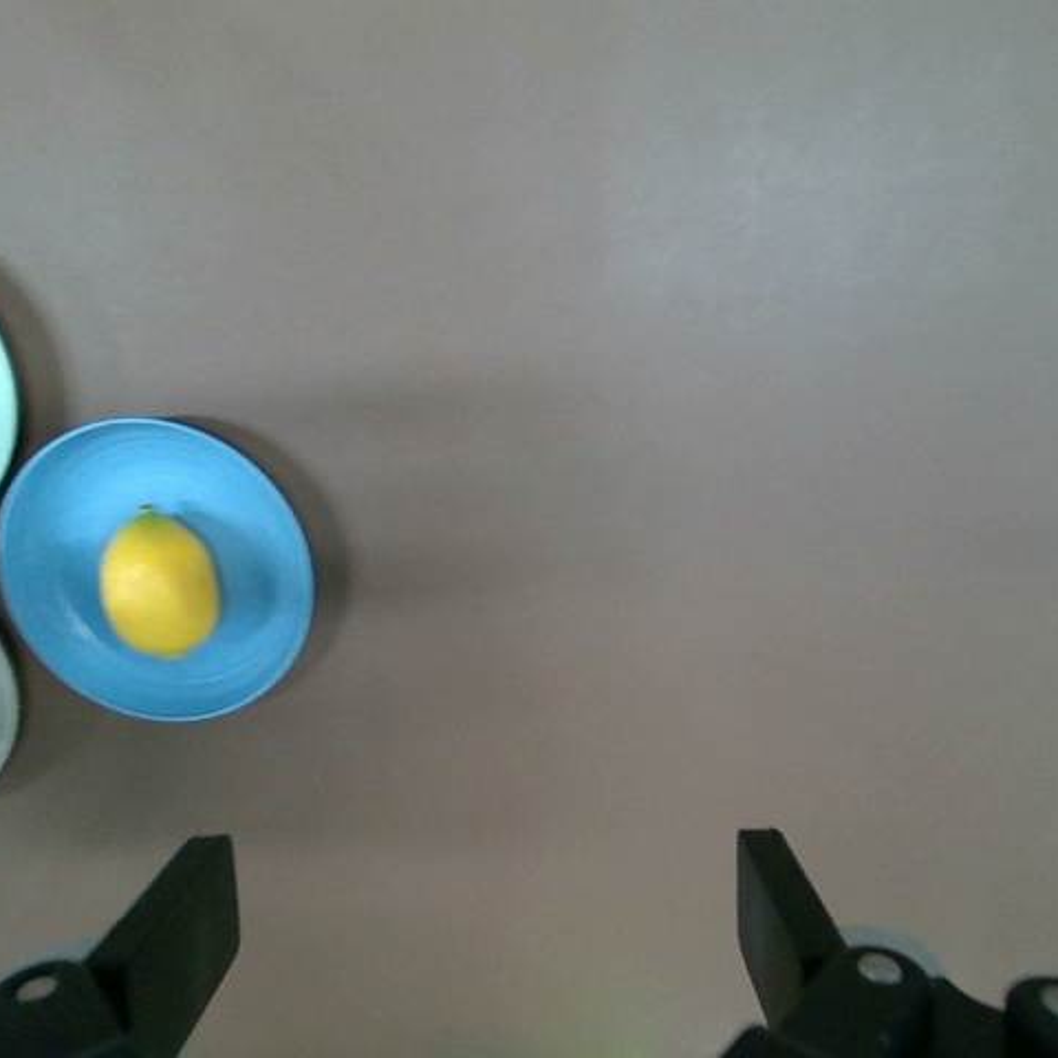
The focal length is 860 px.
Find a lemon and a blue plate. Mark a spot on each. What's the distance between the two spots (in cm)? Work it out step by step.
Lemon: at (159, 596), depth ≈ 48.9 cm
Blue plate: at (87, 483), depth ≈ 52.6 cm
Gap across the image ≈ 9.1 cm
Depth gap = 52.6 − 48.9 = 3.7 cm
Straight-line distance = √(gap across the image² + depth gap²) = √(9.1² + 3.7²) = 9.8 cm
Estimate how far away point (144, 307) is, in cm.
50.7
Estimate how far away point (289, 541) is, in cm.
52.3
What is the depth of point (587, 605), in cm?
54.2
